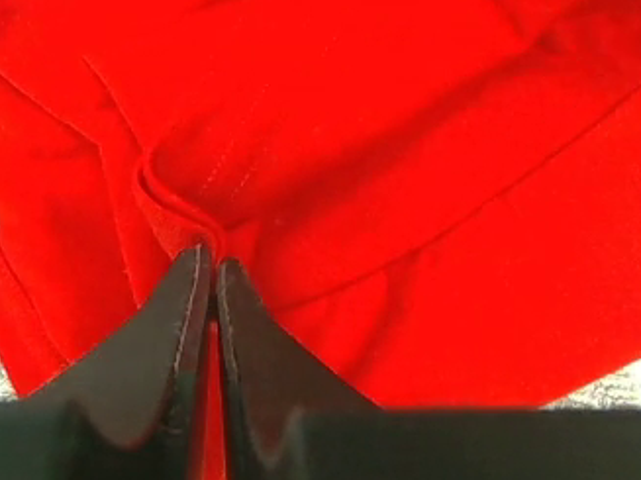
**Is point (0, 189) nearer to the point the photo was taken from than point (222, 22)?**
No

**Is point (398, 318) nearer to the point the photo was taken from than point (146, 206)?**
No

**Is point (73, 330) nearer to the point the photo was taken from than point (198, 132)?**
No

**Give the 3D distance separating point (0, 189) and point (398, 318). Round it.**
The segment joining point (0, 189) and point (398, 318) has a length of 12 centimeters.

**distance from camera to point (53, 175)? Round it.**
Point (53, 175) appears at a camera distance of 21 centimeters.

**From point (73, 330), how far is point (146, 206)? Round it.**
A straight line from point (73, 330) to point (146, 206) would be 6 centimeters long.

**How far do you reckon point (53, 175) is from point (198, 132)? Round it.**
The estimated distance from point (198, 132) to point (53, 175) is 6 centimeters.

